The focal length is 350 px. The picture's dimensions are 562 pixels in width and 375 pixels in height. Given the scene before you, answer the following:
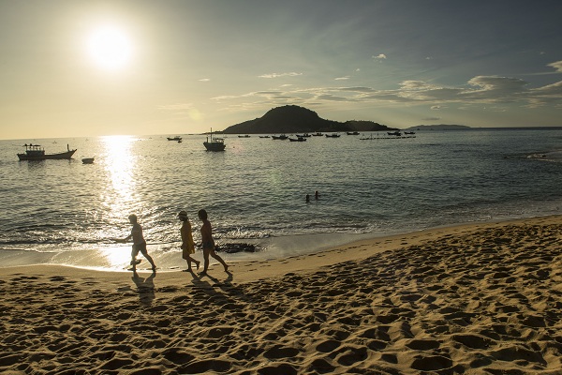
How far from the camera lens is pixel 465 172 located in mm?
39750

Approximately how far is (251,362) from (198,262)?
635 cm

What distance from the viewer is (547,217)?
17.4 meters

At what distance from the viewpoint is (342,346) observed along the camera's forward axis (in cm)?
539

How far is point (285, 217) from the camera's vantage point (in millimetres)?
20578

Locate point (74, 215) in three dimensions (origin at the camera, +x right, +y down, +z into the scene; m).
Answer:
(-13.41, 1.79, 22.42)

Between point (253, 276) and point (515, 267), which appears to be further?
point (253, 276)

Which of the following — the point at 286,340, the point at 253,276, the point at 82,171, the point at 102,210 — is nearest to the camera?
the point at 286,340

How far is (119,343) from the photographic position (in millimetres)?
5918

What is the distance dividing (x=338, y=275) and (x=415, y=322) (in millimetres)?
3361

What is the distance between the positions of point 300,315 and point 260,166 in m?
50.2

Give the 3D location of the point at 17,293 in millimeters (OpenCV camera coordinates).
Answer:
(-6692, 2698, 8766)

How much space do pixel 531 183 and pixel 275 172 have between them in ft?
92.8

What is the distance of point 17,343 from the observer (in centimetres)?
596

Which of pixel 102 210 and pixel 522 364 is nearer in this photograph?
pixel 522 364

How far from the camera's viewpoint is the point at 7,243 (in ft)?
52.7

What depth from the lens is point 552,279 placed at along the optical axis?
729cm

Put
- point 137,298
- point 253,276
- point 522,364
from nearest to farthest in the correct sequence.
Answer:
point 522,364, point 137,298, point 253,276

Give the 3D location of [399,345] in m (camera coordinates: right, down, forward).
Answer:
(1.81, 2.42, 5.29)

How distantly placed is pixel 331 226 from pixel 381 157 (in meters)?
53.5

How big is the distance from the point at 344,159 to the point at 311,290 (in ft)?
186

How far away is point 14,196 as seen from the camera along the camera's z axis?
30734 millimetres

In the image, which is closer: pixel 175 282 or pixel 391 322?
pixel 391 322
